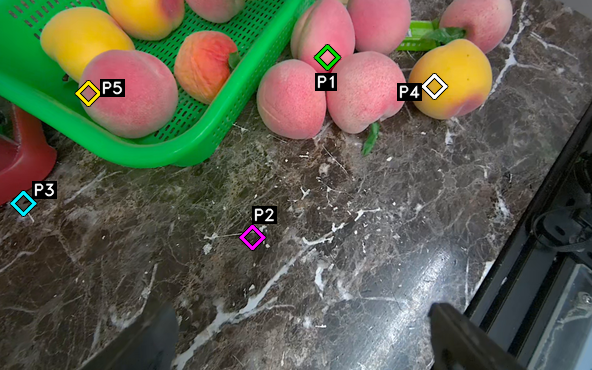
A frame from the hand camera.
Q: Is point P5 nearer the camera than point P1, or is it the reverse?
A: point P5
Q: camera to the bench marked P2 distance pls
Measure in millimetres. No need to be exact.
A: 277
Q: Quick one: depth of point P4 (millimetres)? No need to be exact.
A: 271
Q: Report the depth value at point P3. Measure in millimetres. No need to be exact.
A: 283
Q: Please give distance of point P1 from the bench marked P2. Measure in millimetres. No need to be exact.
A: 197
